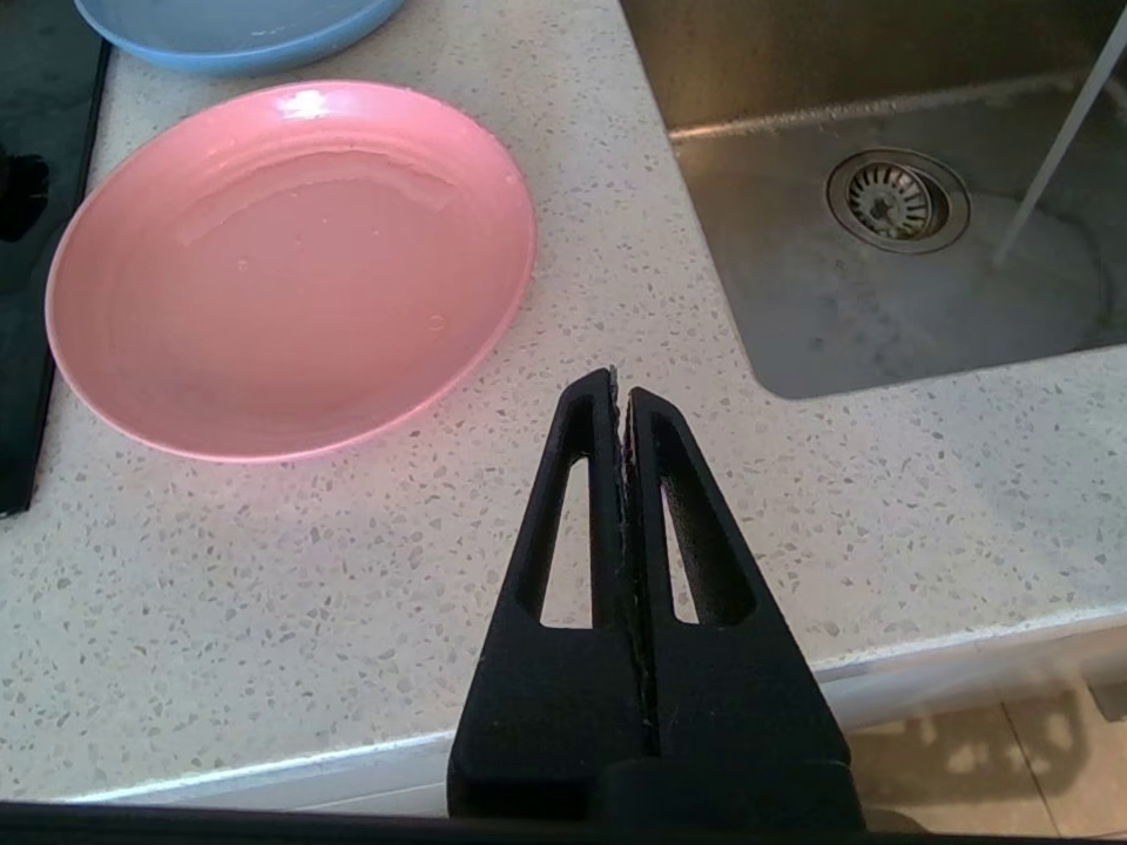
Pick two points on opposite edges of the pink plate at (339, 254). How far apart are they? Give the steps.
True size ≈ 20.5 cm
Endpoints: (54, 356), (525, 188)
Size in pixels = √((525 − 54)² + (356 − 188)²) = 500 px
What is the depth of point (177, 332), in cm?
32.7
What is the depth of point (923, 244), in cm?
60.3
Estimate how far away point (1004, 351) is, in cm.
55.5
